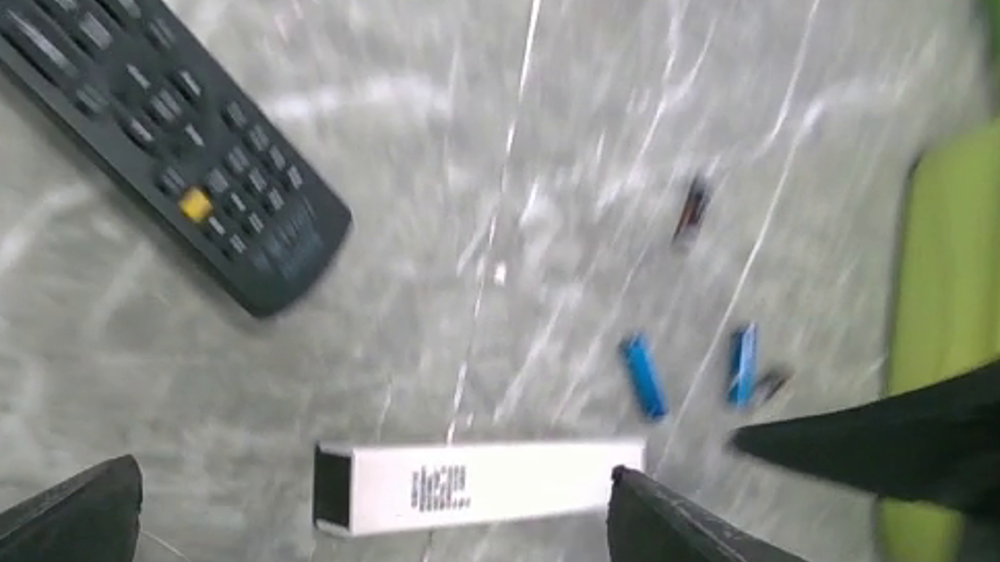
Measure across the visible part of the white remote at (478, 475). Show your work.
True size ≈ 2.9 cm
Endpoints: (478, 444), (480, 524)
Size in the image = √((480 − 478)² + (524 − 444)²) = 80 px
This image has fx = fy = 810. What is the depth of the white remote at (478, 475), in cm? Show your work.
Depth = focal length × true size / size in the image = 810 × 2.9 / 80 = 29.4 cm
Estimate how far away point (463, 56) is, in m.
0.32
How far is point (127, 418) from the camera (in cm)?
24.2
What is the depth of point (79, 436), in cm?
23.4
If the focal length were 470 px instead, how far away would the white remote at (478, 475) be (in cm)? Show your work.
Depth = focal length × true size / size in the image = 470 × 2.9 / 80 = 17.0 cm
